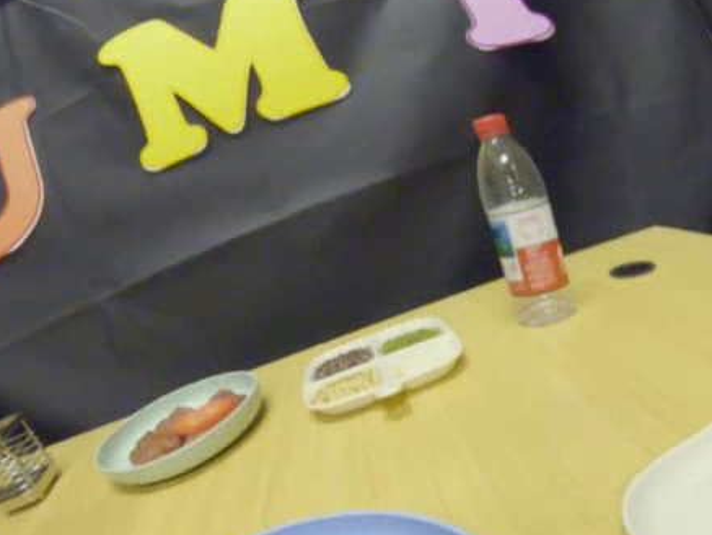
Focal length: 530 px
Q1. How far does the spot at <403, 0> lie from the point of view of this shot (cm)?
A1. Around 80.5 centimeters.

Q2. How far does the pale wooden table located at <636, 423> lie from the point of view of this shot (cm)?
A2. Around 28.0 centimeters.

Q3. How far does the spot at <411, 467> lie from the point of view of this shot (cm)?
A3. Around 32.1 centimeters.

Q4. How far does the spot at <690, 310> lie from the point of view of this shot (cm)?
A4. Around 42.6 centimeters.

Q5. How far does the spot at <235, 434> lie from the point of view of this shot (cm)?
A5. Around 46.4 centimeters.

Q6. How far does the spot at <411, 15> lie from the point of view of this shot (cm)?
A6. Around 80.7 centimeters.

